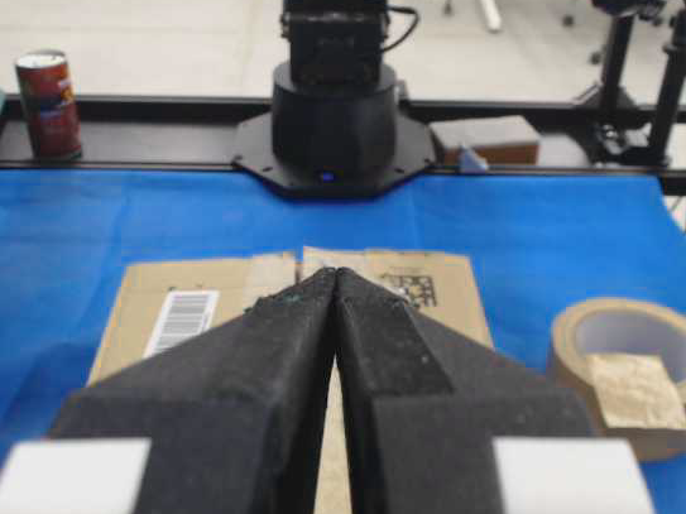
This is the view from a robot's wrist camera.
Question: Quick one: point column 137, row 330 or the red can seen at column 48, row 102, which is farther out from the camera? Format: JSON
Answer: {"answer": "red can seen at column 48, row 102"}

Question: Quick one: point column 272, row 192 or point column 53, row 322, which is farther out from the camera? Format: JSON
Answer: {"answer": "point column 272, row 192"}

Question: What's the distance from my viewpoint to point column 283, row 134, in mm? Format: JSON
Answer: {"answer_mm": 798}

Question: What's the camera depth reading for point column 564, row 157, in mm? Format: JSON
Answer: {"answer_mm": 888}

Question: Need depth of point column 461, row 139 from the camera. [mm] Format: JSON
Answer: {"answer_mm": 856}

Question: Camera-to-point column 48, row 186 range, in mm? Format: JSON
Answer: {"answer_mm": 790}

